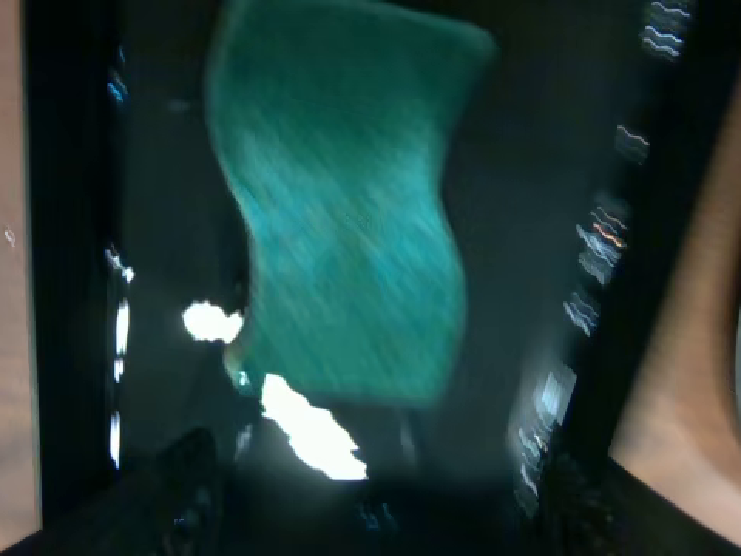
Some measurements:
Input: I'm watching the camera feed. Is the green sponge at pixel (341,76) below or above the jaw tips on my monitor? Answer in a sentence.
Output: In the picture, the green sponge at pixel (341,76) is above the jaw tips.
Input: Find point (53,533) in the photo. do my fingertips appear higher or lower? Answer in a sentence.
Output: The fingertips are higher in the photo.
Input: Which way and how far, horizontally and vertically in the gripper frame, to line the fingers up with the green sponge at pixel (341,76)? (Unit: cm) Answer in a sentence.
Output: To line the gripper up with the green sponge at pixel (341,76) in its own frame, it should move 1.0 centimeters to the left and 6.2 centimeters up.
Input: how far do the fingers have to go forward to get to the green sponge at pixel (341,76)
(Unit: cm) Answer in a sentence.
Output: The along-axis distance from the fingertips to the green sponge at pixel (341,76) works out to 7.3 centimeters.
